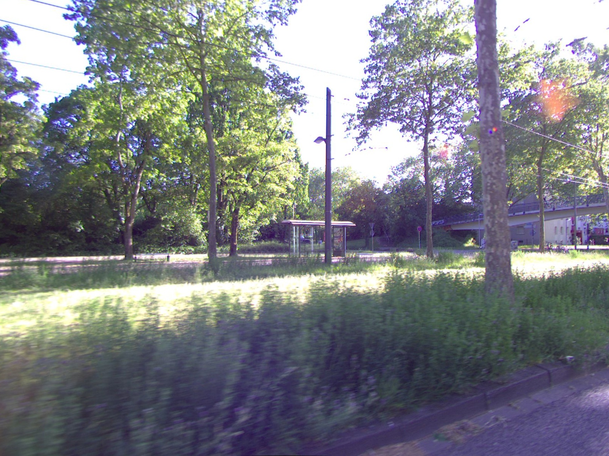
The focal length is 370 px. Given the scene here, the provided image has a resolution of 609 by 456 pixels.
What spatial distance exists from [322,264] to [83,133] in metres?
17.1

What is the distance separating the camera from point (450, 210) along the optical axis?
208 feet

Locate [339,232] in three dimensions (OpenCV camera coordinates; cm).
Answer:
(270, 34, 2939)

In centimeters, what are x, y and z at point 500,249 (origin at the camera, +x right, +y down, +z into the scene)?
(261, 27, 513)

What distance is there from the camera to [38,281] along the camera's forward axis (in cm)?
941

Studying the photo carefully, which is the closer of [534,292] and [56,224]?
[534,292]

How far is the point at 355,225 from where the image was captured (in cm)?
5654

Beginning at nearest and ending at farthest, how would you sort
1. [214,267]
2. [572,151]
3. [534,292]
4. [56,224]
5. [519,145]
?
[534,292]
[214,267]
[519,145]
[56,224]
[572,151]

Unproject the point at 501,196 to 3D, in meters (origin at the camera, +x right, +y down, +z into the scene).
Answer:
(2.67, -0.41, 5.22)

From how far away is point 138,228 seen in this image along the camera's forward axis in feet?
114

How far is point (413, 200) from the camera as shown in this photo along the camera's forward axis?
198 ft

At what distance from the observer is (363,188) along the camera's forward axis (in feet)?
171

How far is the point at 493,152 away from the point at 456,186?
185 feet

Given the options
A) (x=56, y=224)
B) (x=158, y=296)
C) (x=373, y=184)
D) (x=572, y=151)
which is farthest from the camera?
(x=373, y=184)

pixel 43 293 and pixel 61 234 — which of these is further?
pixel 61 234

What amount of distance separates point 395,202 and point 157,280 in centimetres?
4639

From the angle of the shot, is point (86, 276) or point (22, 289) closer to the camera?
point (22, 289)

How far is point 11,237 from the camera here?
26.2 m

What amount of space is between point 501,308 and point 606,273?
7.39 m

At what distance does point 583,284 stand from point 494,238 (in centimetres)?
591

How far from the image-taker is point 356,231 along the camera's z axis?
2641 inches

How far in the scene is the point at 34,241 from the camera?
82.0ft

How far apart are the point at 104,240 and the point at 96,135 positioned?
9881mm
